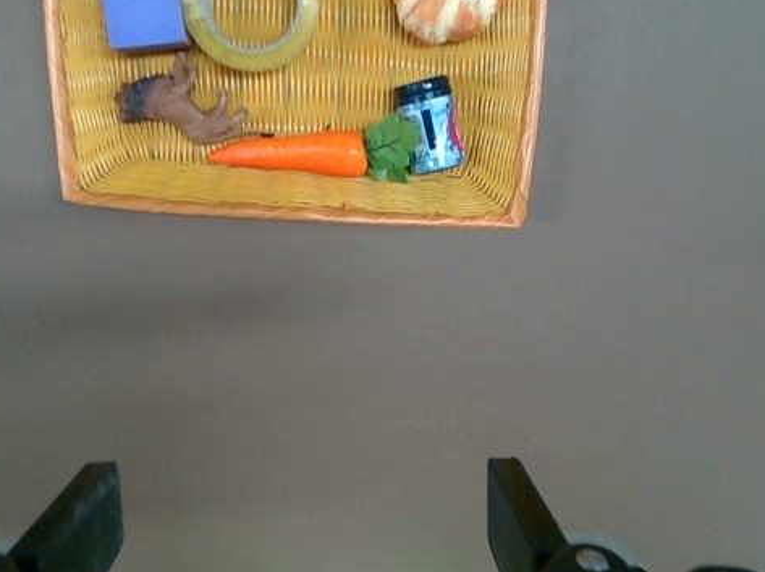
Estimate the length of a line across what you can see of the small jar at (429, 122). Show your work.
Physical span: about 7.7 cm
Opposite edges: (420, 82), (440, 170)
Span in the image = sqrt((440 - 420)^2 + (170 - 82)^2) = 90 px
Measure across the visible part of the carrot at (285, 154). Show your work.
Physical span: about 14.1 cm
Opposite edges: (209, 154), (366, 154)
Span in the image = 366 - 209 = 157 px
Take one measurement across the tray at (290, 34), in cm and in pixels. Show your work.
Physical span: about 39.7 cm
Opposite edges: (45, 27), (544, 43)
Span in the image = sqrt((544 - 45)^2 + (43 - 27)^2) = 499 px
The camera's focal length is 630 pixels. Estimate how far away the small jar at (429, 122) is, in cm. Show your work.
Depth = focal length * physical span / span in the image = 630 * 7.7 / 90 = 53.9 cm
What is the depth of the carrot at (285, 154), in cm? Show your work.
Depth = focal length * physical span / span in the image = 630 * 14.1 / 157 = 56.6 cm
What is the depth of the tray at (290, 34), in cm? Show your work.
Depth = focal length * physical span / span in the image = 630 * 39.7 / 499 = 50.1 cm
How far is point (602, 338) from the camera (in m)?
0.631
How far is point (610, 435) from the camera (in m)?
0.654
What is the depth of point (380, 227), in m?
0.599
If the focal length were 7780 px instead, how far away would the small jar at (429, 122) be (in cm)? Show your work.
Depth = focal length * physical span / span in the image = 7780 * 7.7 / 90 = 665.6 cm
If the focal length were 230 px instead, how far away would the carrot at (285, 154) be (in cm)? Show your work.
Depth = focal length * physical span / span in the image = 230 * 14.1 / 157 = 20.7 cm
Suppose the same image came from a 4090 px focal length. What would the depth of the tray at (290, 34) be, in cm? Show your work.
Depth = focal length * physical span / span in the image = 4090 * 39.7 / 499 = 325.4 cm
